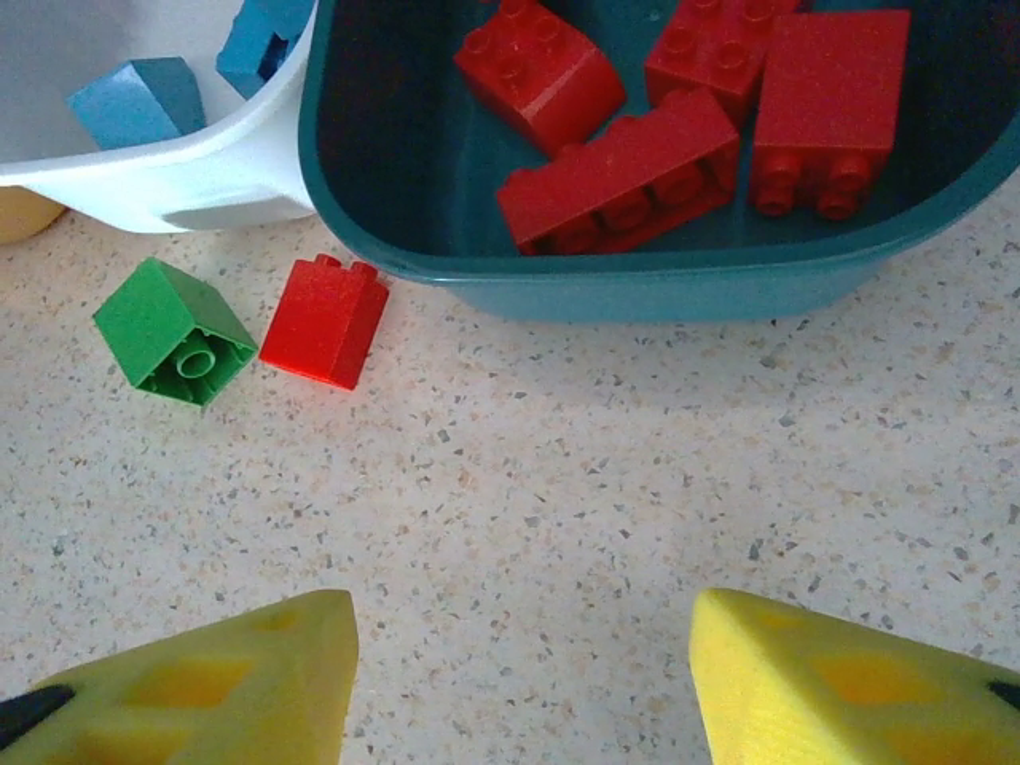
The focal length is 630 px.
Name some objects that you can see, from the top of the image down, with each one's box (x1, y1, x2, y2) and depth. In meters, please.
red toy brick: [454, 0, 626, 156]; 0.195 m
white plastic bin: [0, 0, 314, 233]; 0.191 m
red toy brick: [645, 0, 811, 128]; 0.173 m
teal plastic bin: [300, 0, 1020, 322]; 0.193 m
blue toy brick: [217, 0, 290, 99]; 0.220 m
red toy brick: [751, 11, 910, 220]; 0.152 m
blue toy brick: [67, 57, 206, 150]; 0.233 m
red toy brick: [497, 89, 740, 255]; 0.162 m
red toy brick: [260, 255, 389, 390]; 0.208 m
green toy brick: [94, 258, 258, 406]; 0.206 m

